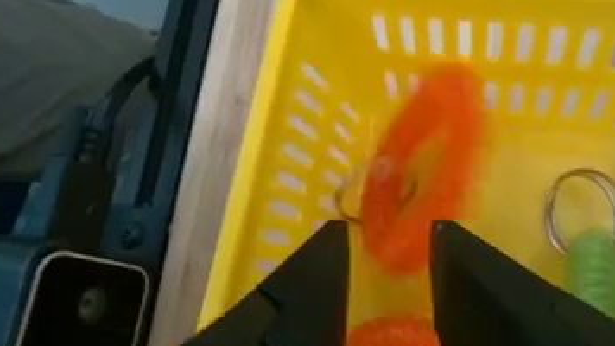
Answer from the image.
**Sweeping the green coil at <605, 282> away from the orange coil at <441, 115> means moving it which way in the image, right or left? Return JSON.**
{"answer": "right"}

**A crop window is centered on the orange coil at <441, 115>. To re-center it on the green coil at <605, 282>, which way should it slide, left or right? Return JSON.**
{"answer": "right"}

